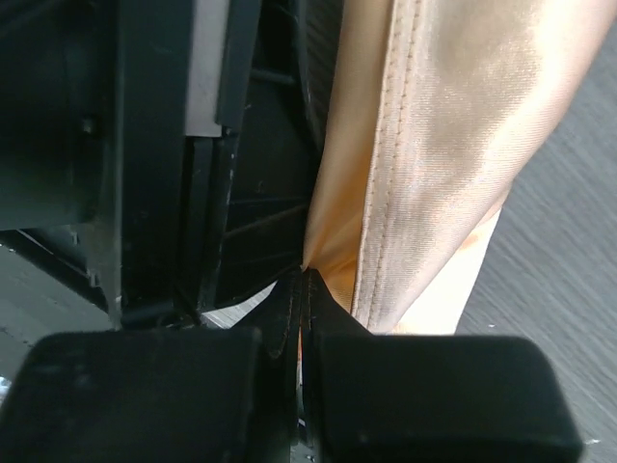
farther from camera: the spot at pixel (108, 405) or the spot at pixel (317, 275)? the spot at pixel (317, 275)
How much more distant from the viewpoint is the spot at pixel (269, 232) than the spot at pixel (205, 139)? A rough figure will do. 4 cm
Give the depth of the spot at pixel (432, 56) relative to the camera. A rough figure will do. 11 cm
